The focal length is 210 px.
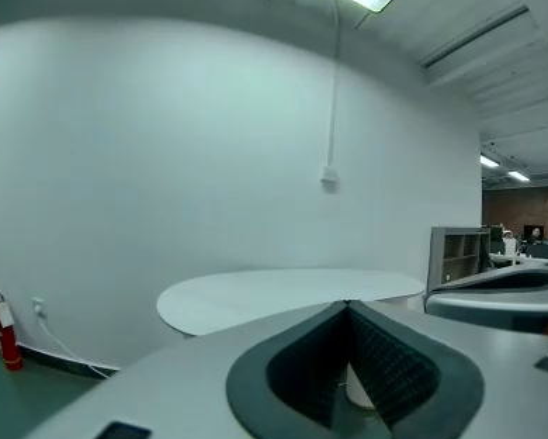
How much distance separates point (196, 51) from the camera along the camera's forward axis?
1.067 m

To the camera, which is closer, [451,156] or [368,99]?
[368,99]

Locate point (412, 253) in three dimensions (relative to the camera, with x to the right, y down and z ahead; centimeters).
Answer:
(104.4, 29.5, 139.8)

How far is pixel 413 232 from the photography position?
1392 millimetres

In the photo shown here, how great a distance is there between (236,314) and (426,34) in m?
2.166

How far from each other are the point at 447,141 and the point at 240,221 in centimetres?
190.5

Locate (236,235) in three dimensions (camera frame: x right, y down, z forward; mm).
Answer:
(-199, 86, 1180)

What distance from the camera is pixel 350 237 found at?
4.246ft

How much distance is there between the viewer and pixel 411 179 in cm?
136.2

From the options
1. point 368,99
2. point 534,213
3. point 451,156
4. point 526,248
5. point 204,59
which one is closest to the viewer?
point 204,59

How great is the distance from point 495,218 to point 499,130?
152.03 inches

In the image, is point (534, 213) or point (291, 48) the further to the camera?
point (534, 213)

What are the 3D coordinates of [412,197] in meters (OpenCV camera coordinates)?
(1.042, -0.155, 1.375)

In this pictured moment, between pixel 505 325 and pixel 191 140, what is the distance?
4.198 ft

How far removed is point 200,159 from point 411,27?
1.780 meters

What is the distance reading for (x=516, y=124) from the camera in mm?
1469

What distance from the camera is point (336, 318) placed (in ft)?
0.328

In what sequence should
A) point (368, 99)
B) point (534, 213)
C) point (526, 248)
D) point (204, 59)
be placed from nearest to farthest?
point (204, 59) → point (368, 99) → point (526, 248) → point (534, 213)

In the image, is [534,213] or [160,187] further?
[534,213]

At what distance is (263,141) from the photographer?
46.19 inches

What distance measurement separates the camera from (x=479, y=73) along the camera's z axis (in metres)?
1.107

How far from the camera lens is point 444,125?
141.3 centimetres

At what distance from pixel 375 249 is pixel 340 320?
1404 millimetres
